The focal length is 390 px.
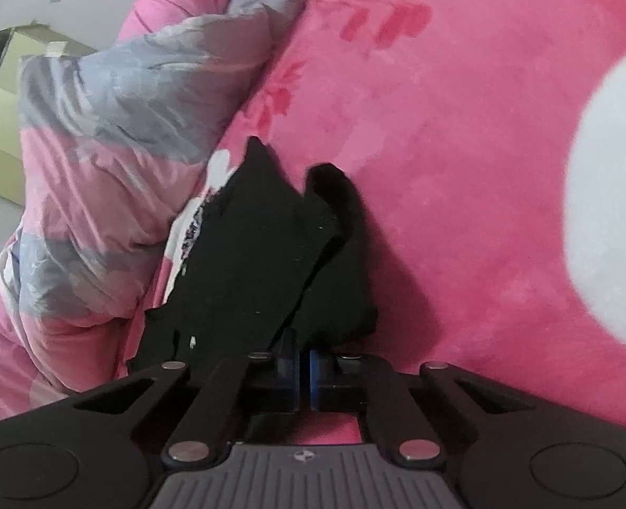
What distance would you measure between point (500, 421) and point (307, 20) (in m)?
0.557

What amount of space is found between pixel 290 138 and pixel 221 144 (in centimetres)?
24.3

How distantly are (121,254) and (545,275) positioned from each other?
60.1cm

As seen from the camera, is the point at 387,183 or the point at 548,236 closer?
the point at 548,236

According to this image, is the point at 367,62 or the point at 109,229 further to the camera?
the point at 109,229

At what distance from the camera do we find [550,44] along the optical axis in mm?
129

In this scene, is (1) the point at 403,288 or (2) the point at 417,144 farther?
(2) the point at 417,144

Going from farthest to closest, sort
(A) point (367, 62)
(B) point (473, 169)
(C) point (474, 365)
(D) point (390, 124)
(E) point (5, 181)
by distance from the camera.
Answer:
(E) point (5, 181) → (A) point (367, 62) → (D) point (390, 124) → (B) point (473, 169) → (C) point (474, 365)

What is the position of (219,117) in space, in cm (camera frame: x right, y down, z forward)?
(-14.2, -20.7, 56.5)

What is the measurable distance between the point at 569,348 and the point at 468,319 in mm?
40

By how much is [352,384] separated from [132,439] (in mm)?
55

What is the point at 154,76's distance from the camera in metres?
0.503

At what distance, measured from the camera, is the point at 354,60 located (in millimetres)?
309

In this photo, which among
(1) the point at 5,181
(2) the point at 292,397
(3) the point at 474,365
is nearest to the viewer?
(2) the point at 292,397

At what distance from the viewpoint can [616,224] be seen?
0.297ft

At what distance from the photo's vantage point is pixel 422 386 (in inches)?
3.50

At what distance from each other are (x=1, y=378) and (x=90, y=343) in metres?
0.213

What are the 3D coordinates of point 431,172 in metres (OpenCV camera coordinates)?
(0.054, -0.037, 0.173)

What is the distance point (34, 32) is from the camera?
1628mm

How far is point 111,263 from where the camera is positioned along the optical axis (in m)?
0.571

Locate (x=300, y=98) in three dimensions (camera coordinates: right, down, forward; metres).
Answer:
(-0.013, -0.161, 0.388)

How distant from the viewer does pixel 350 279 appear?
0.519ft

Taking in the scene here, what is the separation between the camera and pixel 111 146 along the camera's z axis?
0.554 metres
